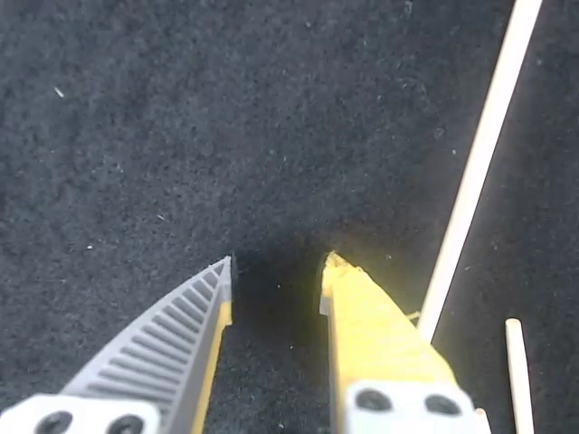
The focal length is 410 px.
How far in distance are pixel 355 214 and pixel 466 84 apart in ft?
0.155

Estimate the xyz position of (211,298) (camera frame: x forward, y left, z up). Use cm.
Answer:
(10.5, 1.7, -2.2)

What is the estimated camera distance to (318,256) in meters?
0.127

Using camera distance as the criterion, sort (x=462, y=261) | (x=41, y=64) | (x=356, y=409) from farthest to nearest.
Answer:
(x=462, y=261) → (x=41, y=64) → (x=356, y=409)

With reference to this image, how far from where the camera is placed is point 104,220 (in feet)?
0.398

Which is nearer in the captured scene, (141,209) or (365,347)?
(365,347)

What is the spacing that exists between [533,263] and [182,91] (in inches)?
4.68

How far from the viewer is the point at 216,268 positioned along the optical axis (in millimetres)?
118

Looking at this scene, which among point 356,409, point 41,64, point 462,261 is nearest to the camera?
point 356,409

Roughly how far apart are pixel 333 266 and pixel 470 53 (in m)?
0.069

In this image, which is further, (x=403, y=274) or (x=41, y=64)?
(x=403, y=274)

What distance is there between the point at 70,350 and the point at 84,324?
1.1 cm

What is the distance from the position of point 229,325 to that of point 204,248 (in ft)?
0.090

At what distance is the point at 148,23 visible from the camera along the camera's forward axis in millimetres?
107

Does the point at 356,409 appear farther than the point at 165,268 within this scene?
No

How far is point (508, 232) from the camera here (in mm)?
127

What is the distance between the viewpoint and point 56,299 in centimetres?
12.8

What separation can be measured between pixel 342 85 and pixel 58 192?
0.282ft

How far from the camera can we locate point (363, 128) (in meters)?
0.117

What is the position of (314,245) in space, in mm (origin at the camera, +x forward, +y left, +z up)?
(126, -11, -10)

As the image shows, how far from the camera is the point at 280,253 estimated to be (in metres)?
0.127

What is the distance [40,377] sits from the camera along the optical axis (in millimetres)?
135

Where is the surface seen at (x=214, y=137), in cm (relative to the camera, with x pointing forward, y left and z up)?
(11.6, 1.8, 2.1)
